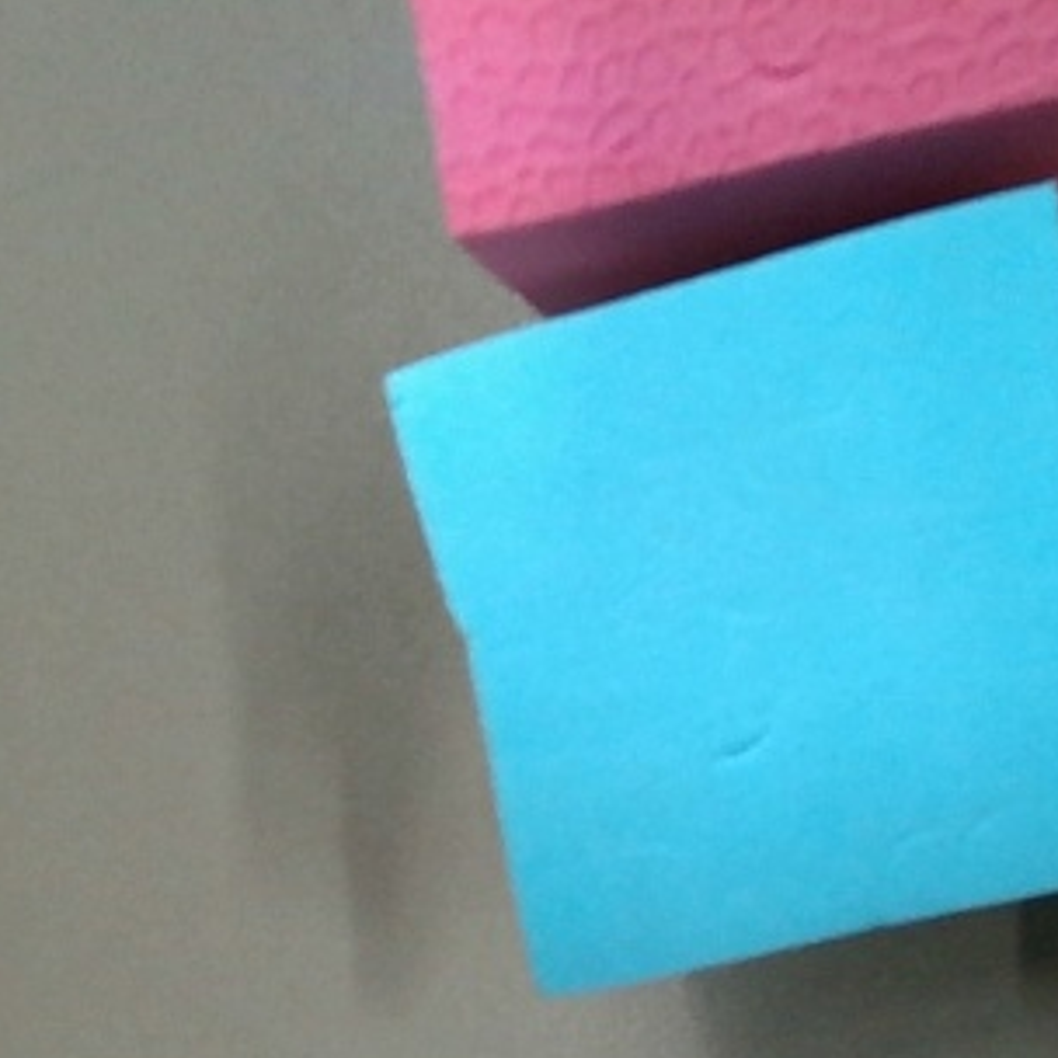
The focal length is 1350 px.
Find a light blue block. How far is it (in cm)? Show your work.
Position in the image: (802, 586)
Edge pixels: (720, 273), (874, 927)
Span in pixels = √((874 - 720)² + (927 - 273)²) = 672 px
Physical span ≈ 5.9 cm
Distance from the camera = focal length × physical span / span in pixels = 1350 × 5.9 / 672 = 11.9 cm
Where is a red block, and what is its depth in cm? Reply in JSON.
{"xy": [763, 46], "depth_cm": 11.5}
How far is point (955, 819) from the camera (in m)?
0.117
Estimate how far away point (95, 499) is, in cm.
18.8
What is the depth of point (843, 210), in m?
0.129
